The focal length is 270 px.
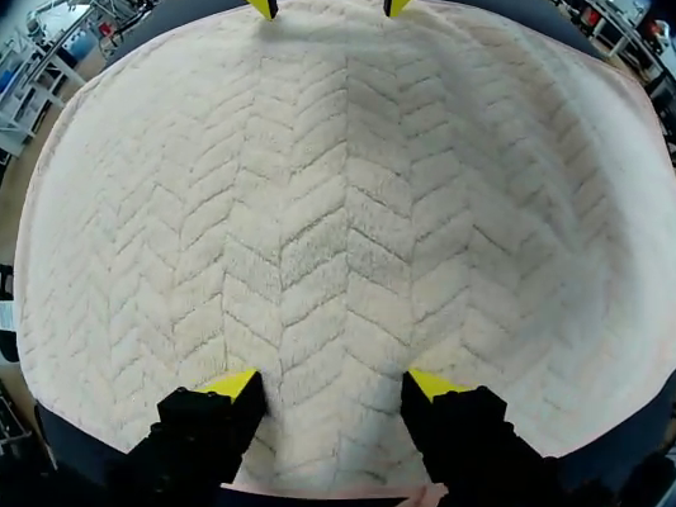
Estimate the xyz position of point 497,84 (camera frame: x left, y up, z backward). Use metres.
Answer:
(-0.100, 0.107, -0.121)

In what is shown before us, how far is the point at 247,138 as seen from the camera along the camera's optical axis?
0.117m

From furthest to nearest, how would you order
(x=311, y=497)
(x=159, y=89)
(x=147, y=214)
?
(x=159, y=89) > (x=147, y=214) > (x=311, y=497)

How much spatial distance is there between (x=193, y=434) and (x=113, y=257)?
11.0cm

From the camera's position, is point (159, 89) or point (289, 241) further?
point (159, 89)

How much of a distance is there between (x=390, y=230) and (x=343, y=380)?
6.2cm

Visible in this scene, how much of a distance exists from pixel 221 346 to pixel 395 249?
3.23 inches

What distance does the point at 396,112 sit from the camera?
11.7cm

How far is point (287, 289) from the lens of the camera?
0.103 m

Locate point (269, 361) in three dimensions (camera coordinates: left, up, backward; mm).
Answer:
(27, -43, -99)

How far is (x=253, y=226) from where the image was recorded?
108 millimetres

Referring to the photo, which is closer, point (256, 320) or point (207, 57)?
point (256, 320)

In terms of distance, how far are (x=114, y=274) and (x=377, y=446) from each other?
0.155 meters

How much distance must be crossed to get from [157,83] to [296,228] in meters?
0.167

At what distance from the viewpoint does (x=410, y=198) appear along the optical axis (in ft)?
0.352

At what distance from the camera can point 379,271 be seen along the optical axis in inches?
4.07

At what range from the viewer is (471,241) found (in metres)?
0.103

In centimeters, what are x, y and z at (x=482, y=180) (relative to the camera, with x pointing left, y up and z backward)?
(-6.6, 3.4, -10.7)

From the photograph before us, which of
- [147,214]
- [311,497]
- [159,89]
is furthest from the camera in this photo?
[159,89]

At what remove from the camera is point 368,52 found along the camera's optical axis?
0.413 ft

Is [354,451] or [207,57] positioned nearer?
[354,451]

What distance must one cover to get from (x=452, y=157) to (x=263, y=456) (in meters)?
0.160

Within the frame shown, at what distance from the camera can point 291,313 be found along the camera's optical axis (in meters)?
0.102
